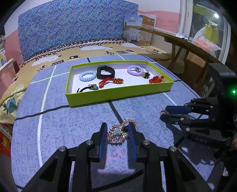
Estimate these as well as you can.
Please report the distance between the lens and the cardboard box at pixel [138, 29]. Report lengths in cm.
~52.3 cm

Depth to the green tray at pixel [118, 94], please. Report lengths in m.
~0.188 m

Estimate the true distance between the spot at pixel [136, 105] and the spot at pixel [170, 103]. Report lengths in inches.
~3.8 in

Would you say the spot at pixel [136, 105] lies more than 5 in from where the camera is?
Yep

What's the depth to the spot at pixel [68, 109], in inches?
~6.5 in

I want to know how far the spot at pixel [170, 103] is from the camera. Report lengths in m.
~0.207 m

